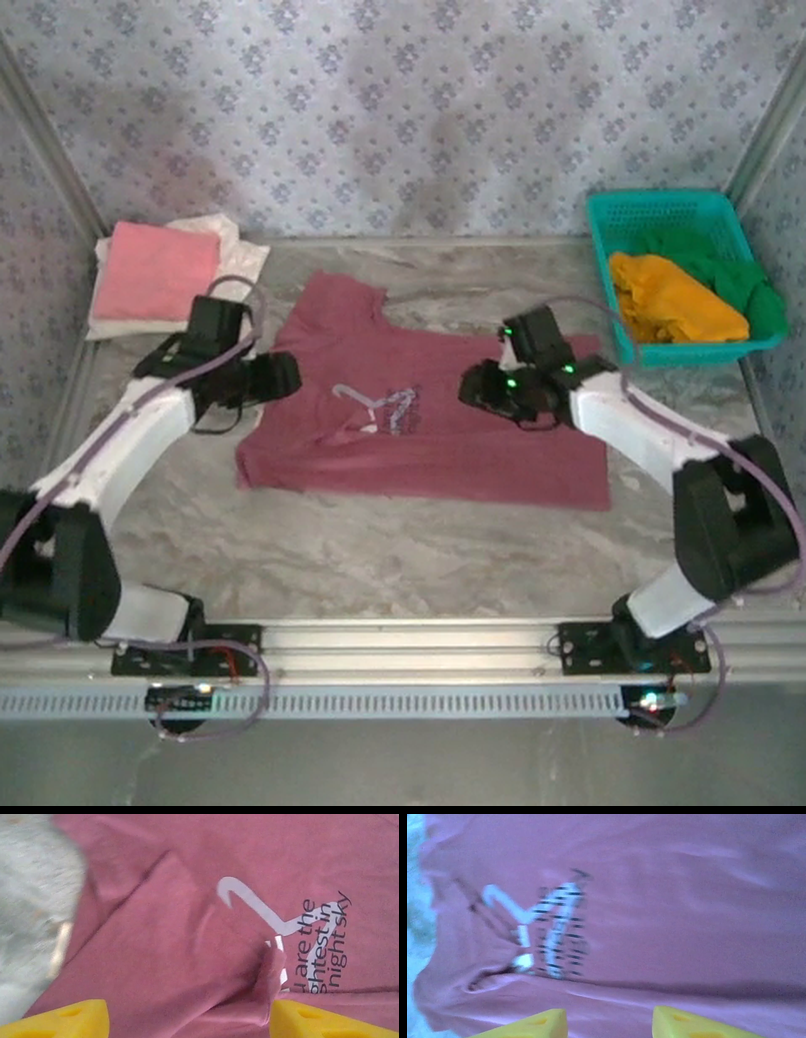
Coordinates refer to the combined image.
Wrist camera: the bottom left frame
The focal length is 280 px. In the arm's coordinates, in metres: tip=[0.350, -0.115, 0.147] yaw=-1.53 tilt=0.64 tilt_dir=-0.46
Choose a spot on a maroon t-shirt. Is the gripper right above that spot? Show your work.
Maroon t-shirt: pixel (188, 844)
Going straight down, the gripper lands at: (131, 972)
Gap right in the image ≈ 0.045 m
Gap up in the image ≈ 0.103 m
Image right, in the arm's axes = (cos(yaw), sin(yaw)) = (cos(-1.53), sin(-1.53)) = (0.041, -0.999)
Image up, in the arm's axes = (-sin(yaw), cos(yaw)) = (0.999, 0.041)
Move = gap right × image right + gap up × image up = 0.045 × (0.041, -0.999) + 0.103 × (0.999, 0.041) = (0.105, -0.041) m
New position = tip + move = (0.350, -0.115) + (0.105, -0.041) = (0.455, -0.156) m
Distance to move = √(0.105² + (-0.041)²) = 0.113 m
Lined up (within 0.02 m)? 0.113 ≥ 0.02, so no
